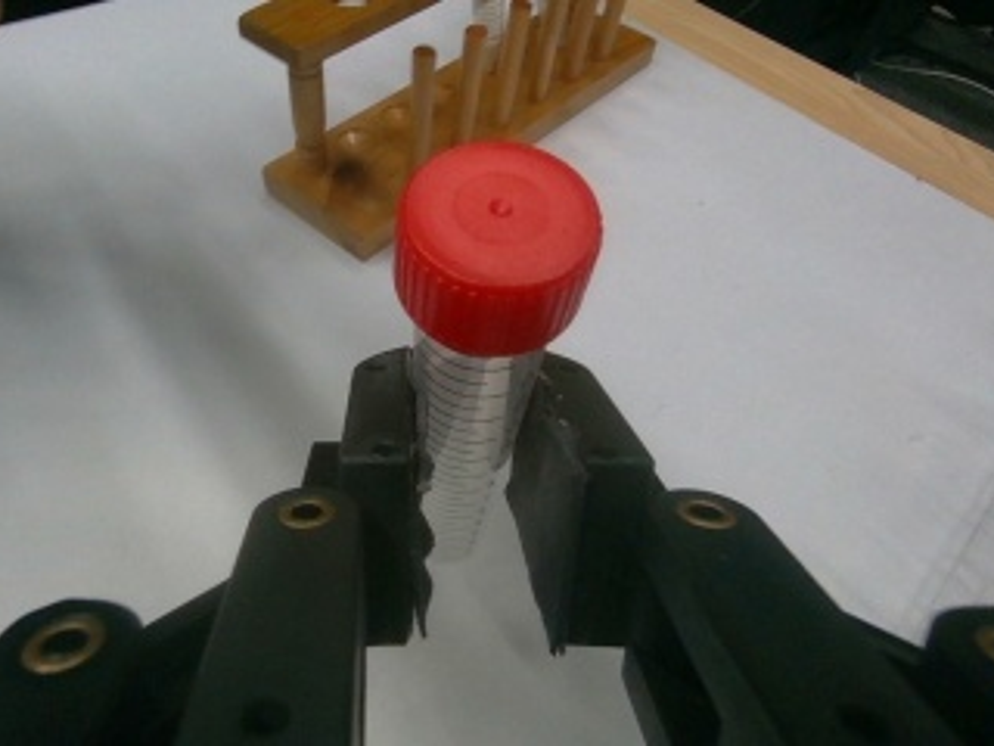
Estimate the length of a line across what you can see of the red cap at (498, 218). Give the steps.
Actual size ~ 1.9 cm
Edges: (498, 141), (498, 355)
Size in the image = 355 - 141 = 214 px
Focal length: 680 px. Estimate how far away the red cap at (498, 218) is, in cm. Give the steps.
Distance from the camera = focal length * actual size / size in the image = 680 * 1.9 / 214 = 6.0 cm
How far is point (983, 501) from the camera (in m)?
0.230
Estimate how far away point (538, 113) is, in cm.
33.9
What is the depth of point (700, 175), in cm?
33.6
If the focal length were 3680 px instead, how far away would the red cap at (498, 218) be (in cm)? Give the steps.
Distance from the camera = focal length * actual size / size in the image = 3680 * 1.9 / 214 = 32.7 cm
